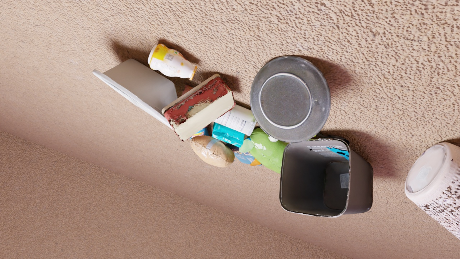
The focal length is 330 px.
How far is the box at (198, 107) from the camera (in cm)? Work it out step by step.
Edges: (171, 126), (229, 87)
True span across the line of sight ≈ 16.9 cm
Span in the image = sqrt((229 - 171)^2 + (126 - 87)^2) = 70 px
Depth = focal length * true span / span in the image = 330 * 16.9 / 70 = 79.7 cm
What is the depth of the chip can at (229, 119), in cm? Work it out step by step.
Edges: (182, 92), (256, 124)
True span across the line of sight ≈ 22.0 cm
Span in the image = sqrt((256 - 182)^2 + (124 - 92)^2) = 81 px
Depth = focal length * true span / span in the image = 330 * 22.0 / 81 = 89.6 cm
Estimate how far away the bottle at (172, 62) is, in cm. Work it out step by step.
Edges: (149, 53), (194, 74)
True span across the line of sight ≈ 11.5 cm
Span in the image = sqrt((194 - 149)^2 + (74 - 53)^2) = 50 px
Depth = focal length * true span / span in the image = 330 * 11.5 / 50 = 75.9 cm
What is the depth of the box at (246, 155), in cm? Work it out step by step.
Edges: (226, 143), (261, 164)
True span across the line of sight ≈ 14.0 cm
Span in the image = sqrt((261 - 226)^2 + (164 - 143)^2) = 41 px
Depth = focal length * true span / span in the image = 330 * 14.0 / 41 = 112.7 cm
